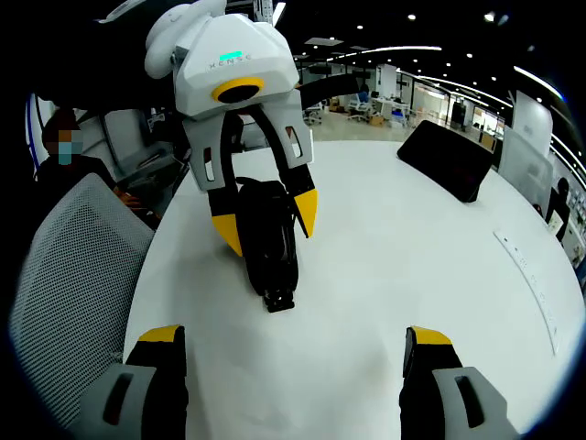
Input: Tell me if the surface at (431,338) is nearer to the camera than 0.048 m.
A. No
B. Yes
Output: A
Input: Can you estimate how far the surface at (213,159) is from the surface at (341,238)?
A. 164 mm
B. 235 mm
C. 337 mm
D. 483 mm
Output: A
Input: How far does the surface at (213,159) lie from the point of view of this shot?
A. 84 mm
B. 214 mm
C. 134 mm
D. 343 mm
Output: C
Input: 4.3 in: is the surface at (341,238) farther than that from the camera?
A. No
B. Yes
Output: B
